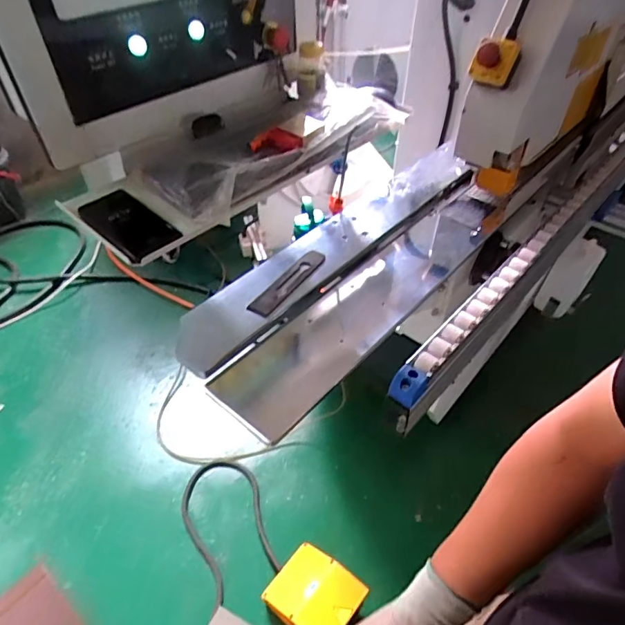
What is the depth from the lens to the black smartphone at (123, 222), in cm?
65.5
